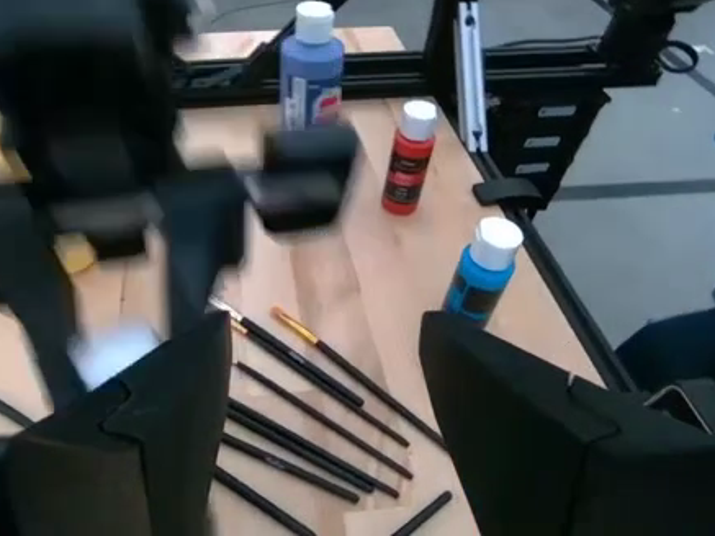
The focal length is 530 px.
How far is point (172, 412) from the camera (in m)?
0.07
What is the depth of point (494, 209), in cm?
47.9
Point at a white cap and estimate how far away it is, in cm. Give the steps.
Location: (499, 236)
Endpoints: (484, 267), (506, 220)
Span in the image = √((506 − 484)² + (267 − 220)²) = 52 px
Physical span ≈ 3.2 cm
Depth = focal length × physical span / span in the image = 530 × 3.2 / 52 = 32.6 cm
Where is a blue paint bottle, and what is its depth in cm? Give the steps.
Location: (485, 263)
Endpoints: (461, 258), (509, 280)
Span in the image = √((509 − 461)² + (280 − 258)²) = 53 px
Physical span ≈ 3.1 cm
Depth = focal length × physical span / span in the image = 530 × 3.1 / 53 = 31.0 cm
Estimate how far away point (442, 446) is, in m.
0.33
